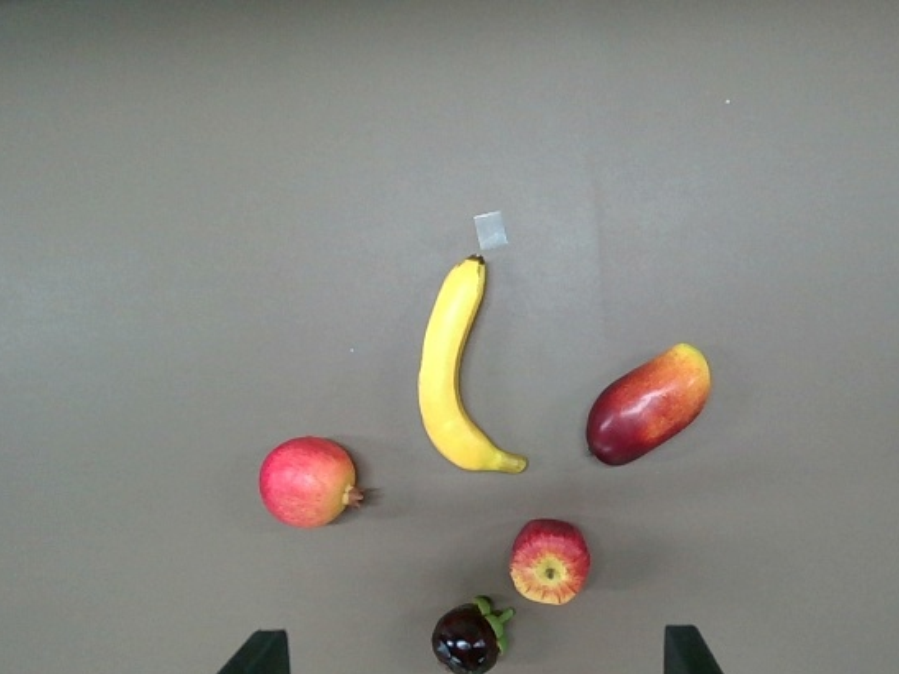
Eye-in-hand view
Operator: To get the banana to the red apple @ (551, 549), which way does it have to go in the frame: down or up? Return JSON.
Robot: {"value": "down"}
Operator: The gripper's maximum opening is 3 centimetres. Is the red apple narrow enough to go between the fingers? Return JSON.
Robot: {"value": false}
